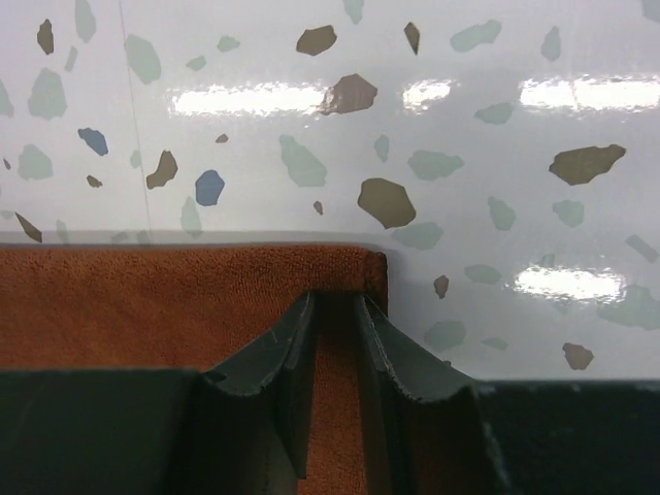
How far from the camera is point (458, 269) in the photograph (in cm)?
14.1

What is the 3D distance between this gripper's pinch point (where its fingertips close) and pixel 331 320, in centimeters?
0.8

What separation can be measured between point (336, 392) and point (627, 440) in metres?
0.140

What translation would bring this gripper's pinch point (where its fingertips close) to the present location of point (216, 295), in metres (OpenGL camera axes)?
(-0.048, 0.001, -0.014)

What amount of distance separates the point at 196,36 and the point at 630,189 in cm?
15.2

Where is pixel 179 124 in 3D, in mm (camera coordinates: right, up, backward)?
(-61, 50, -156)

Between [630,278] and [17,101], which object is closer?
[630,278]

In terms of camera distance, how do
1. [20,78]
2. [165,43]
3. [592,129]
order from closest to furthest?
[592,129] → [165,43] → [20,78]

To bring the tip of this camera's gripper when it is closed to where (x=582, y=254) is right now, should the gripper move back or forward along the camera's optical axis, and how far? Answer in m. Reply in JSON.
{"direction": "back", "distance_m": 0.021}

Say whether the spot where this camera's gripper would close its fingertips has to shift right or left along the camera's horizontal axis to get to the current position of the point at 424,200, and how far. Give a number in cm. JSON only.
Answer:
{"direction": "right", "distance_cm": 3.1}

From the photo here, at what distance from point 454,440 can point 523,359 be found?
125 millimetres

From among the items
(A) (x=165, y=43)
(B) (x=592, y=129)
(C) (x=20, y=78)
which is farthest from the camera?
(C) (x=20, y=78)

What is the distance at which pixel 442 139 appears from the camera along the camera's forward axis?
130 mm

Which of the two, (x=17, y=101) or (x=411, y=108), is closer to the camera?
(x=411, y=108)

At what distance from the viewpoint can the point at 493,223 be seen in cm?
13.3

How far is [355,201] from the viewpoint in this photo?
0.145 meters

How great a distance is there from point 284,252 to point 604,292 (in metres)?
0.109

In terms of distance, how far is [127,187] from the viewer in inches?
6.75

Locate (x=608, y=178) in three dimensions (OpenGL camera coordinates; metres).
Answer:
(0.081, 0.022, -0.120)

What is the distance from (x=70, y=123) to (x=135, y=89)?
0.125ft

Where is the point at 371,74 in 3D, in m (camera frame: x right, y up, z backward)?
(0.011, 0.058, -0.131)

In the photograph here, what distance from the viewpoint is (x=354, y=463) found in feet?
0.560

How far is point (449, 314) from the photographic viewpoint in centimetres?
14.7

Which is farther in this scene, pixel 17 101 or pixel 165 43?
pixel 17 101

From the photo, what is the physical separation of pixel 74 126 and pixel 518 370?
7.99 inches

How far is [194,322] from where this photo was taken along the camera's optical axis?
0.560 ft

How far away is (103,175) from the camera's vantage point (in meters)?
0.173
